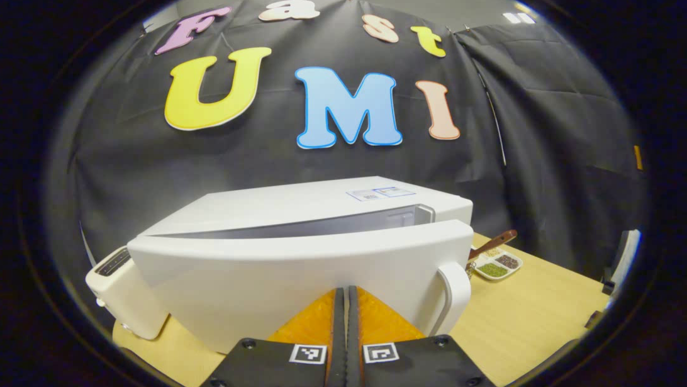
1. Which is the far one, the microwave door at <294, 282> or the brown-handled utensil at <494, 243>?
Probably the brown-handled utensil.
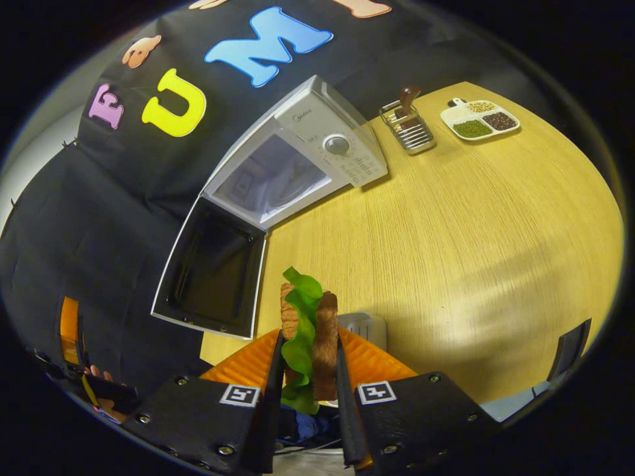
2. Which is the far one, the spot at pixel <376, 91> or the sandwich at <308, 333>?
Probably the spot at pixel <376, 91>.
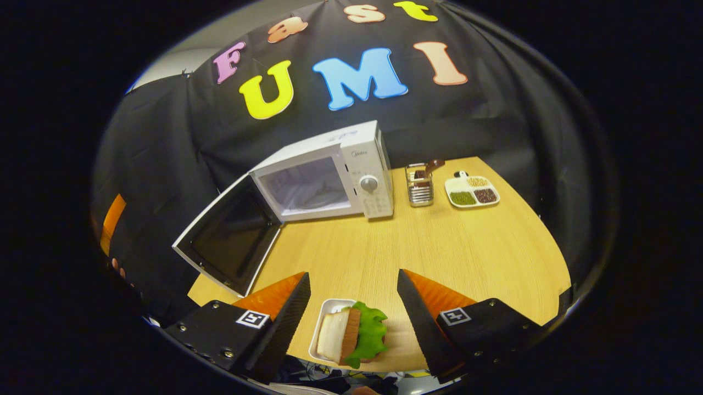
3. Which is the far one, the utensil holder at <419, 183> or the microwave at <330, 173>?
Probably the microwave.
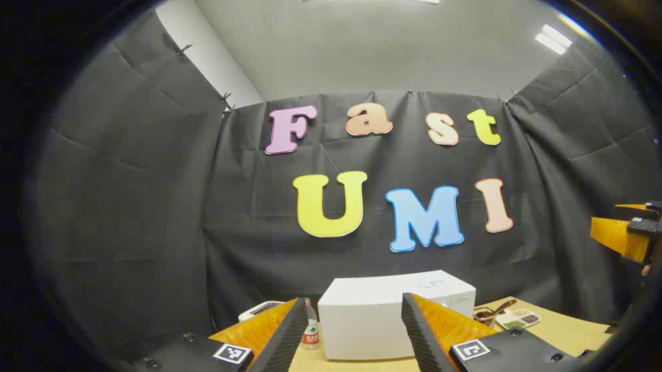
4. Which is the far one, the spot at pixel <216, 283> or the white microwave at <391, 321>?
Probably the spot at pixel <216, 283>.
